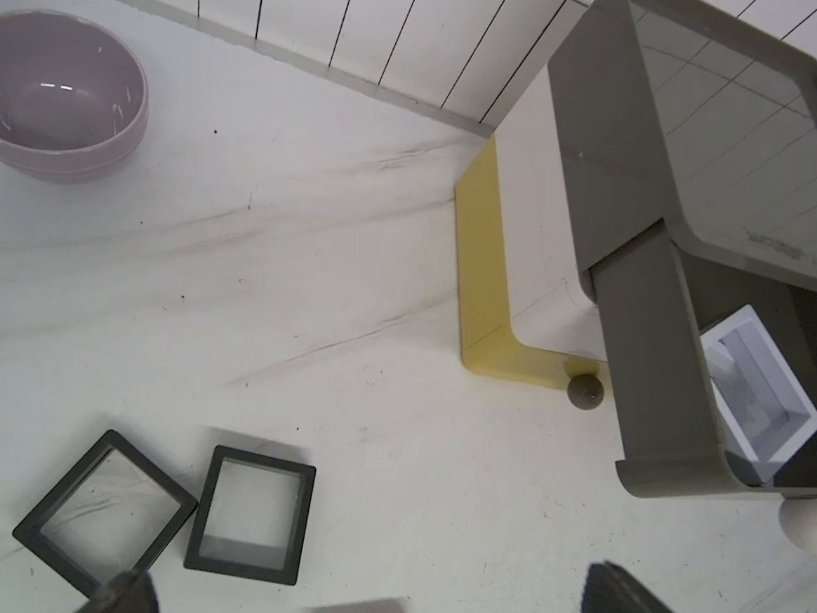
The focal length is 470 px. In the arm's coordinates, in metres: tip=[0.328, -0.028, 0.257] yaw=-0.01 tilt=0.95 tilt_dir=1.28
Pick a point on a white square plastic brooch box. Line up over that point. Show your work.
White square plastic brooch box: at (771, 418)
Where the gripper would land: (223, 560)
Error right in the image ≈ 0.300 m
Error up in the image ≈ 0.074 m
Image right, in the arm's axes = (cos(yaw), sin(yaw)) = (cos(-0.01), sin(-0.01)) = (1.000, -0.010)
Image up, in the arm's axes = (-sin(yaw), cos(yaw)) = (0.010, 1.000)
Move = error right × image right + error up × image up = 0.300 × (1.000, -0.010) + 0.074 × (0.010, 1.000) = (0.301, 0.071) m
New position = tip + move = (0.328, -0.028) + (0.301, 0.071) = (0.629, 0.043) m
Distance to move = √(0.301² + 0.071²) = 0.309 m
Lined up before the move (within 0.02 m)? 0.309 ≥ 0.02, so no
